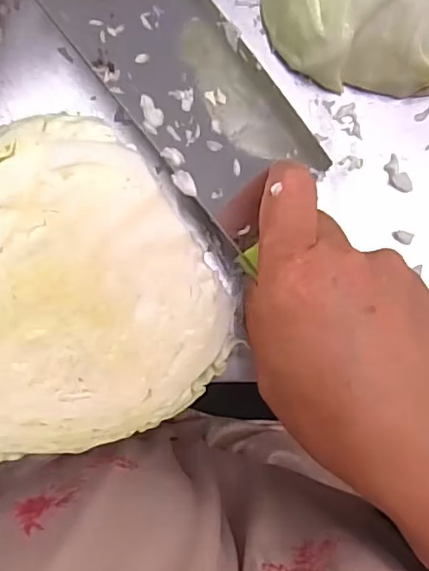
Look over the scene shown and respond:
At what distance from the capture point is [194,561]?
223 mm

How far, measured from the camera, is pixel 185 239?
0.211 meters

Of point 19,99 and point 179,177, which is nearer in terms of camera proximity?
point 179,177

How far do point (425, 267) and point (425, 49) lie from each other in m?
0.104

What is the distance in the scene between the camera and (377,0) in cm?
23.9

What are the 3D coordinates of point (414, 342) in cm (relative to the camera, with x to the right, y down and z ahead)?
(7.4, 2.1, 20.4)

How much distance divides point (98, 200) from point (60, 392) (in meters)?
0.074

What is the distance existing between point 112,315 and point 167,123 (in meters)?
0.083

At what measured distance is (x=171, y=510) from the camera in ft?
0.832

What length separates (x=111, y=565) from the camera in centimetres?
21.9

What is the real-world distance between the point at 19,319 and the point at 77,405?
0.043m

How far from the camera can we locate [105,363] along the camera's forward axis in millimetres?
215

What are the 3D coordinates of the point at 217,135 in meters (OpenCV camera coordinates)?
(0.001, -0.066, 0.243)

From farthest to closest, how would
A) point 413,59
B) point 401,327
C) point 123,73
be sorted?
point 413,59
point 123,73
point 401,327

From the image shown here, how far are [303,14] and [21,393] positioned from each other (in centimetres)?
20.5

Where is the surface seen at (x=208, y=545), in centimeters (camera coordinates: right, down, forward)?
(-0.2, 10.6, 23.2)

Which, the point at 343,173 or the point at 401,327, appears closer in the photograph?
the point at 401,327

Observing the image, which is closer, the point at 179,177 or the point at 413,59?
the point at 179,177

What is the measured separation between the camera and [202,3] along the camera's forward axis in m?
0.263

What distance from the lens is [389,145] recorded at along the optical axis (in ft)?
0.920

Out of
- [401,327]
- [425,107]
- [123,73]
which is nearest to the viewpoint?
[401,327]

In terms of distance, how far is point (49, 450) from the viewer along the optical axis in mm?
219

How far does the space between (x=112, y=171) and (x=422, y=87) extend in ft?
0.562
